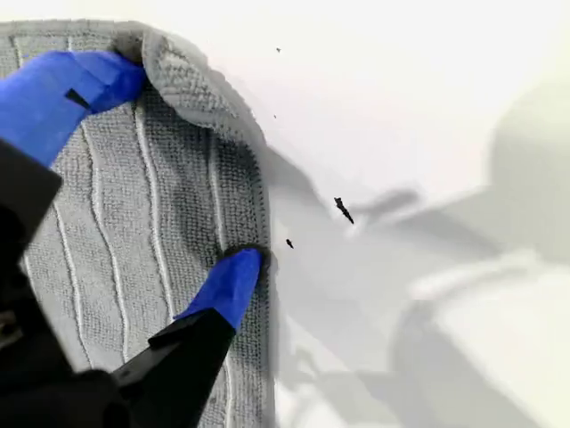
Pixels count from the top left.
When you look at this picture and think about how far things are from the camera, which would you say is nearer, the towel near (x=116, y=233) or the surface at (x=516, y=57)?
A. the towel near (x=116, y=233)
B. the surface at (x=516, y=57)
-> B
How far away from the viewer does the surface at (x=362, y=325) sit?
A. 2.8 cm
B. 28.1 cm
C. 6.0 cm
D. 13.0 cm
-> D
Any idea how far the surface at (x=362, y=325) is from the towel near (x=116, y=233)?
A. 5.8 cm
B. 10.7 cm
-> B
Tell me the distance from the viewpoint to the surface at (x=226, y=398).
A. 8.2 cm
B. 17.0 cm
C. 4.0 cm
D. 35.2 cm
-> B
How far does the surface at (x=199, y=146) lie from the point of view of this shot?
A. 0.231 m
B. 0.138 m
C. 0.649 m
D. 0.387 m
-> B
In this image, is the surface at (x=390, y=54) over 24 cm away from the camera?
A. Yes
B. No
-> B
